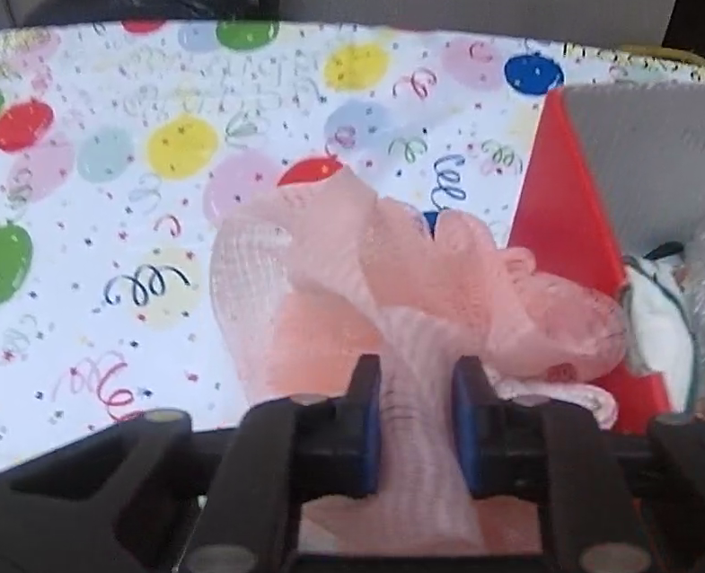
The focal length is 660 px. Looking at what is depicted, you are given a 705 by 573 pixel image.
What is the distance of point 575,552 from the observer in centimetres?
5.9

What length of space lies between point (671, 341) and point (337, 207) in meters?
0.11

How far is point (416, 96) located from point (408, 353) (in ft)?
0.90

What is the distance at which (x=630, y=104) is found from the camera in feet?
0.75

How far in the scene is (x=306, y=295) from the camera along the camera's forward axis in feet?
0.49

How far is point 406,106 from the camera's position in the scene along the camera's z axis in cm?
37.2

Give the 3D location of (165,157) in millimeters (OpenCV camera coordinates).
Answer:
(-104, -69, 356)

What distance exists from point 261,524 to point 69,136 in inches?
14.12

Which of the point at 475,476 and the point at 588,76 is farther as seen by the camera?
the point at 588,76

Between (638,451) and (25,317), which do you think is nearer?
(638,451)

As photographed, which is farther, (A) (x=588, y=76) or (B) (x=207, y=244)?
(A) (x=588, y=76)

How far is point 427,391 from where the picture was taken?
0.13m

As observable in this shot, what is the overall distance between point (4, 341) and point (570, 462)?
290 millimetres

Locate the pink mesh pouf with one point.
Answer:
(401, 294)

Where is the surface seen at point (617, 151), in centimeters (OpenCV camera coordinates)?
(10.5, -5.3, 24.7)

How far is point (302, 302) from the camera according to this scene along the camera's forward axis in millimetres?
150

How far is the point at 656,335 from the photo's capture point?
187 millimetres

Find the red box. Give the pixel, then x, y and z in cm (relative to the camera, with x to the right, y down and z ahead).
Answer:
(572, 231), at (7.1, -1.7, 20.9)

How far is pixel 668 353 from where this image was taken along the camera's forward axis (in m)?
0.18
